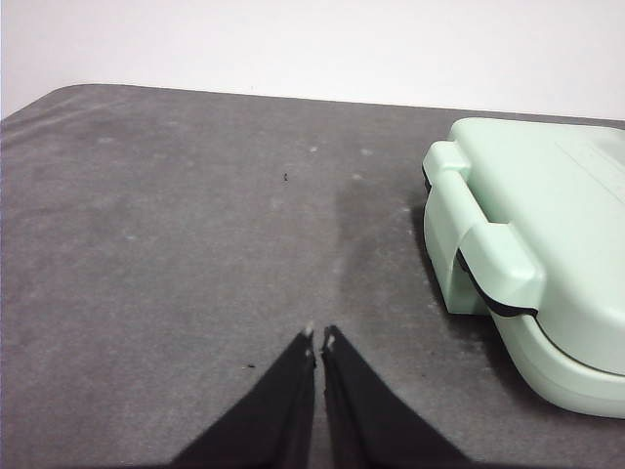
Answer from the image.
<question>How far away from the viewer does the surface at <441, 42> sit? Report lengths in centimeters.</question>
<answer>65.5</answer>
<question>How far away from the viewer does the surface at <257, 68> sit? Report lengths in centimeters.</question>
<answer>67.5</answer>
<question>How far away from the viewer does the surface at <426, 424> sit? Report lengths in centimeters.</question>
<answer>7.6</answer>
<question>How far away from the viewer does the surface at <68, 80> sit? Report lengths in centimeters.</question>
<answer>68.1</answer>
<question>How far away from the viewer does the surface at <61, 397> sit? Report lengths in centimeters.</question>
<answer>23.4</answer>
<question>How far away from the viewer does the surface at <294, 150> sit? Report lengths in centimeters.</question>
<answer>52.3</answer>
